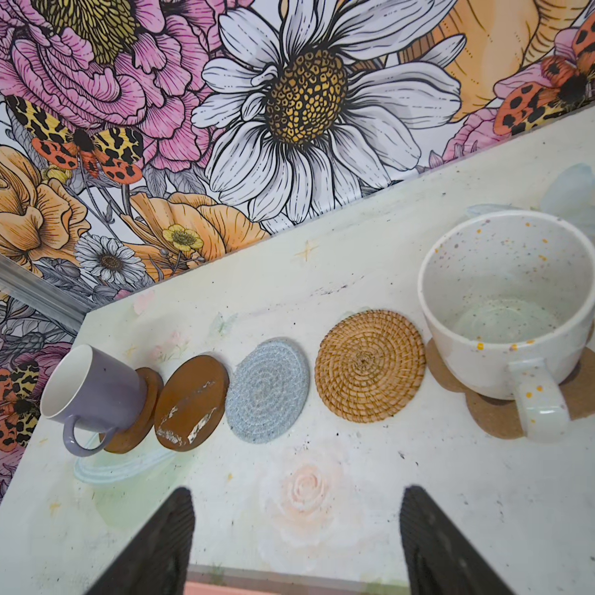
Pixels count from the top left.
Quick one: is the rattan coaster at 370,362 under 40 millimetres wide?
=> Nope
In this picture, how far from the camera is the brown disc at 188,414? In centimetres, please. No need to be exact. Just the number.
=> 39
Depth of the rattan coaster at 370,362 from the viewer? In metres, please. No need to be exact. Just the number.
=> 0.31
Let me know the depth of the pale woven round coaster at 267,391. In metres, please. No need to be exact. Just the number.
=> 0.35
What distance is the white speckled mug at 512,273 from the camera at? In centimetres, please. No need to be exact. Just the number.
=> 24
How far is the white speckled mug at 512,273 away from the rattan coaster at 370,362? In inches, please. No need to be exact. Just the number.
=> 5
